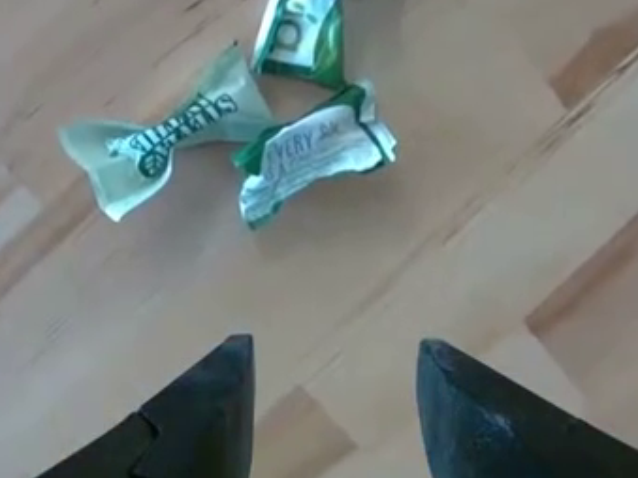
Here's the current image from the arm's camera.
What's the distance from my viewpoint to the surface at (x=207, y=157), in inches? 7.3 inches
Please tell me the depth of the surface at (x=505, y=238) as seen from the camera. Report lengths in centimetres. 20.9 centimetres
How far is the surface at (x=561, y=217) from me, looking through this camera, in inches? 8.4 inches
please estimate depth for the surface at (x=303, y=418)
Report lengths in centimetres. 19.9 centimetres
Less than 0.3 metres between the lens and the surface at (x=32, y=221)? Yes
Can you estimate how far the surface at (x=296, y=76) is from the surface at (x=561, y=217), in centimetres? 10.3 centimetres
